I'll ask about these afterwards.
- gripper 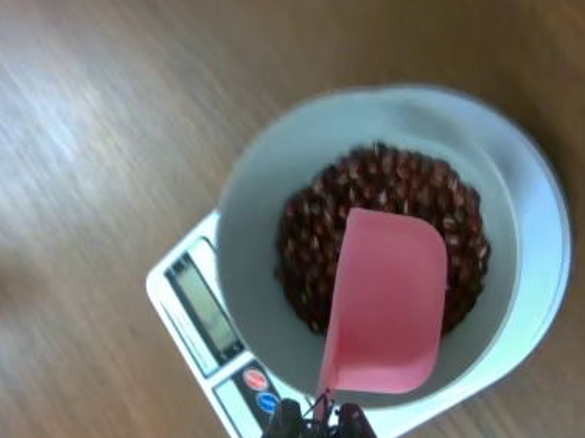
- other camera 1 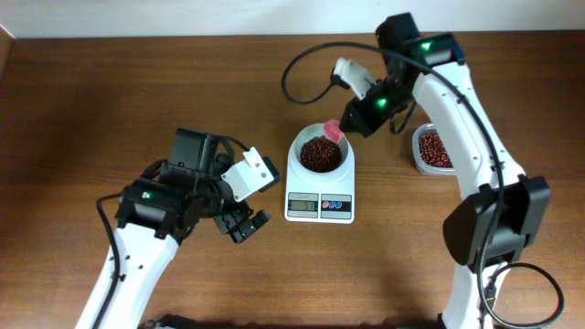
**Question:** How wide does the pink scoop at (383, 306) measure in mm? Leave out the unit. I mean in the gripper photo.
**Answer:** 28

